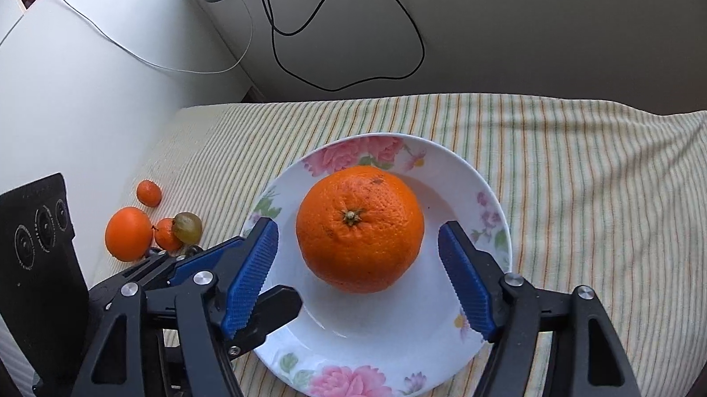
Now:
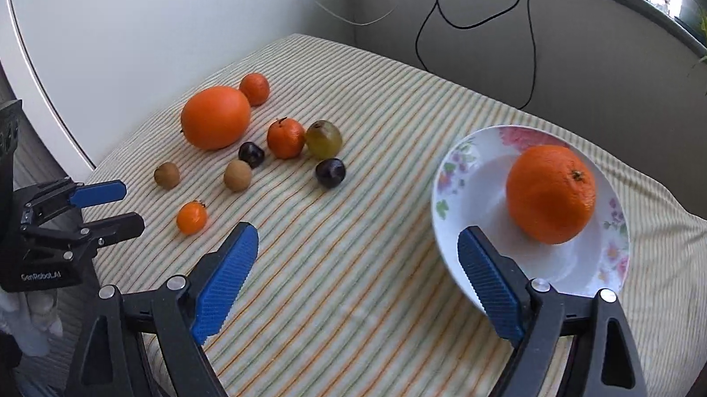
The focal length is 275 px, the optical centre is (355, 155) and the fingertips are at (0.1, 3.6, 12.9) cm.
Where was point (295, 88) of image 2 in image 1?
[176, 176]
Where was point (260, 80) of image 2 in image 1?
[147, 186]
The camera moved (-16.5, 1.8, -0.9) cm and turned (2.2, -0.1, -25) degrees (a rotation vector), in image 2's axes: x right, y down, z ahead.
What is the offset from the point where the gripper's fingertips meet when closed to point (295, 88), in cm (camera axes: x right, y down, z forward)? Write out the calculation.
Same point in image 1: (176, 176)
Lens distortion: too large to triangulate
Depth ≈ 33.2 cm
Right of the camera ≈ -7.5 cm
Down from the camera ≈ -8.4 cm
From the fingertips = (right, down, depth) - fingertips = (-7.5, -8.4, 33.2) - (0.1, 3.6, 12.9) = (-7.6, -12.0, 20.3) cm
Between the fingers? no
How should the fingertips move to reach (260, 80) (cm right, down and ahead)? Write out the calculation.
Same point in image 1: (147, 186)
Lens distortion: too large to triangulate
Depth ≈ 29.9 cm
Right of the camera ≈ -11.1 cm
Down from the camera ≈ -8.8 cm
From the fingertips = (right, down, depth) - fingertips = (-11.1, -8.8, 29.9) - (0.1, 3.6, 12.9) = (-11.2, -12.4, 17.0) cm
Between the fingers? no
